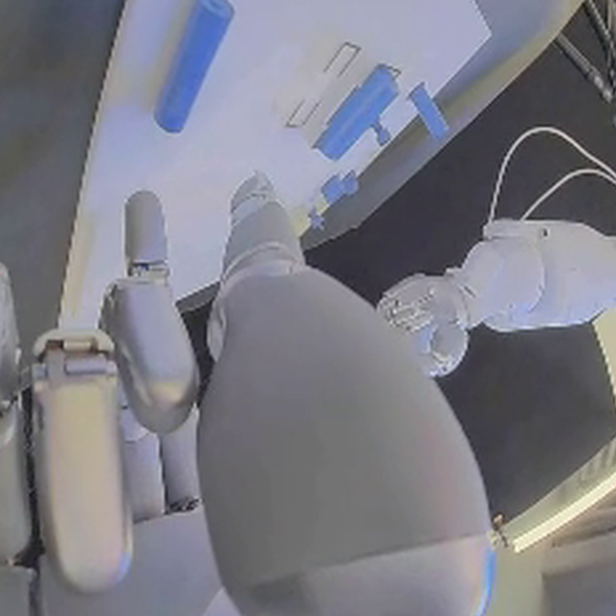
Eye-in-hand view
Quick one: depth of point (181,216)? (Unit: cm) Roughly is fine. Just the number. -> 24
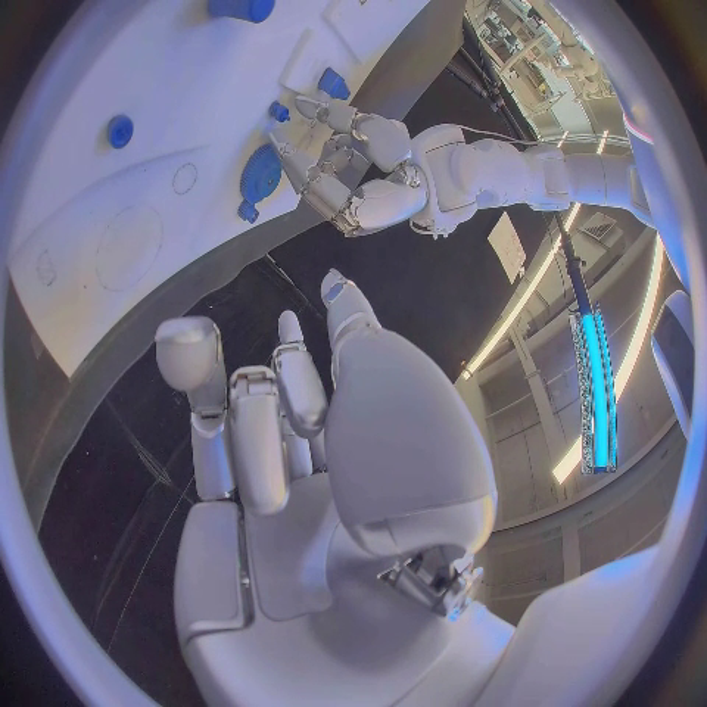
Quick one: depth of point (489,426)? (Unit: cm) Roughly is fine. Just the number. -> 224
